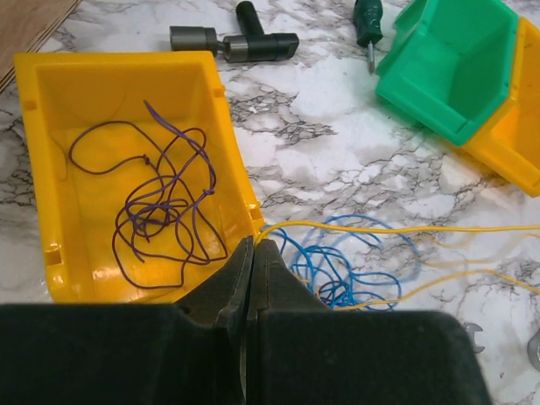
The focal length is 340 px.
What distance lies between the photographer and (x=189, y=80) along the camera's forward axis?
24.9 cm

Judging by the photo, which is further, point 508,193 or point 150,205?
point 508,193

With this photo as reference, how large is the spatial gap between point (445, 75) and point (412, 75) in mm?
58

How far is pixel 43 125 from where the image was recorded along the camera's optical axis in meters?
0.191

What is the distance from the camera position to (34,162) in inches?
7.29

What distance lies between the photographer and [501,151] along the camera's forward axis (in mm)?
379

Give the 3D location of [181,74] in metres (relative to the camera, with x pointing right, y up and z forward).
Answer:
(-0.062, 0.090, 0.241)

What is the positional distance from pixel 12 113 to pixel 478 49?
1.678ft

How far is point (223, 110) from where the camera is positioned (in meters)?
0.232

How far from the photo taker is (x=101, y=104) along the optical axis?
0.249 metres

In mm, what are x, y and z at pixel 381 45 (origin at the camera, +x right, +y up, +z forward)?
(138, 196, 423)

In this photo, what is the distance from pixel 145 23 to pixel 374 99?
0.252 metres

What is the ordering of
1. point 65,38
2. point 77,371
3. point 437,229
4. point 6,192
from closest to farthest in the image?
point 77,371 < point 6,192 < point 65,38 < point 437,229

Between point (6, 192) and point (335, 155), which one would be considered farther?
point (335, 155)

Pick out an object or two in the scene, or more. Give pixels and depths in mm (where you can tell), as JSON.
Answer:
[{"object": "dark purple wire", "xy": [157, 218]}, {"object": "open yellow plastic bin", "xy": [40, 166], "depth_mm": 185}, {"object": "white marble tabletop", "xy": [324, 162], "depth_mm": 344}]

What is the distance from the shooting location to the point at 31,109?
19.2cm

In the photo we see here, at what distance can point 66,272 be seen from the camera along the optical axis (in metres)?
0.174
